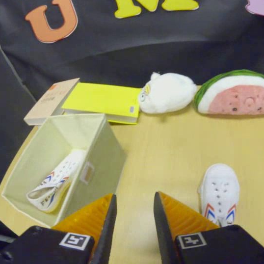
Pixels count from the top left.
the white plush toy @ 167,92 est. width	0.181m
